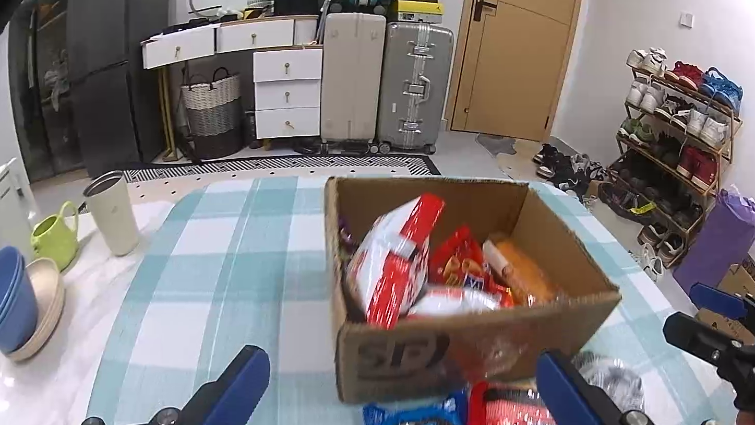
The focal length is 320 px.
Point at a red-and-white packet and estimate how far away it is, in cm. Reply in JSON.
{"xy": [386, 271], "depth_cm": 18.1}
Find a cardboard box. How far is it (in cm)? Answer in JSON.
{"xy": [416, 358], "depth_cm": 18.4}
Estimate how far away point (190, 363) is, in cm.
22.6
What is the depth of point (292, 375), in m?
0.239
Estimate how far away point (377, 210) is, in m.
0.290
